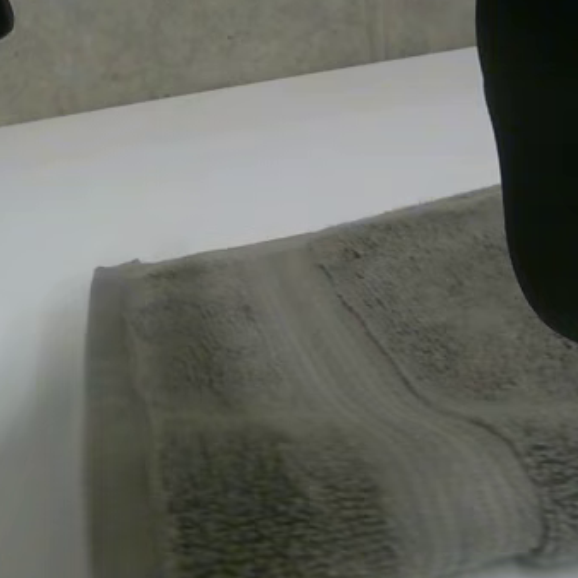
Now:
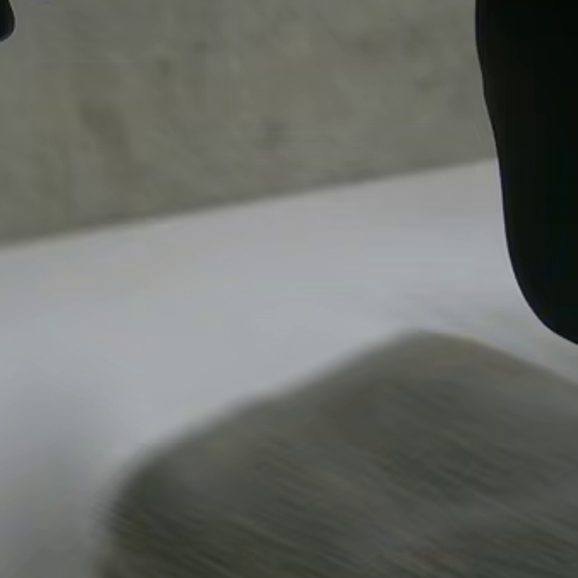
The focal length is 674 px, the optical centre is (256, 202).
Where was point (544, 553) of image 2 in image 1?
out of view
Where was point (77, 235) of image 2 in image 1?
[377, 63]
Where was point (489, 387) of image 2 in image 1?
out of view
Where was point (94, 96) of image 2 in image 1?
out of view
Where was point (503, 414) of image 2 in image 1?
out of view
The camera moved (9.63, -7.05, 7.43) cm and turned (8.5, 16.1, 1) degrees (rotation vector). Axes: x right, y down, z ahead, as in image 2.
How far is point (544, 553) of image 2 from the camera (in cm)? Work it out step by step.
Match in image 1: out of view, so can't triangulate
Depth ~ 24.7 cm
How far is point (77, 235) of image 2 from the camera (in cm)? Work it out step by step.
Match in image 1: (377, 63)
Lens distortion: small
With the camera's turn undone = (377, 63) rotated by (-8.5, -16.1, -1) degrees = (184, 166)
Shift in x = 184 - 77 = 107 px
Pixels from centre = 184 - 256 = -72 px
Depth = (focal length * move right - pixels from centre * move ahead) / shift = (674 * 9.63 - (-72) * 7.43) / 107 = (6490.62 - (-534.96)) / 107 = 7025.58 / 107 = 65.7 cm
